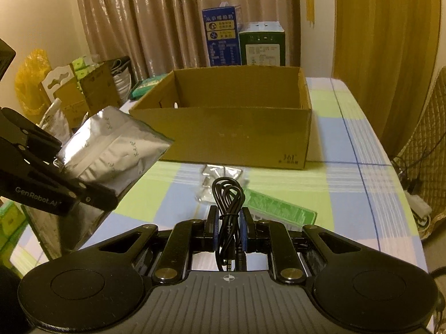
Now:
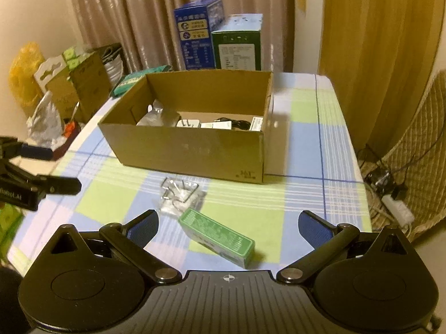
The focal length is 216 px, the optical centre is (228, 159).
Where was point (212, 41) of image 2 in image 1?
[239, 42]
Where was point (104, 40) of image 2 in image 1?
[111, 53]
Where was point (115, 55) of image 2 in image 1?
[123, 67]
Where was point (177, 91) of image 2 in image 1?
[206, 87]
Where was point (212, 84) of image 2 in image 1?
[243, 80]
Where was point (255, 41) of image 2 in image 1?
[280, 41]
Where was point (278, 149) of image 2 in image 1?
[311, 139]
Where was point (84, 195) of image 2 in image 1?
hidden
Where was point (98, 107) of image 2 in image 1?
hidden
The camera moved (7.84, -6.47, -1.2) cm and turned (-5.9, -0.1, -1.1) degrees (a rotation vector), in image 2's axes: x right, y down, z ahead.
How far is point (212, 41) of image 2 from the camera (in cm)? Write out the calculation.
Same point in image 1: (239, 42)
Lens distortion: too large to triangulate
Depth by eye ≈ 49.4 cm
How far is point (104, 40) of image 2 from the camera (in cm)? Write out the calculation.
Same point in image 1: (111, 53)
Lens distortion: too large to triangulate
Depth by eye ≈ 145.5 cm
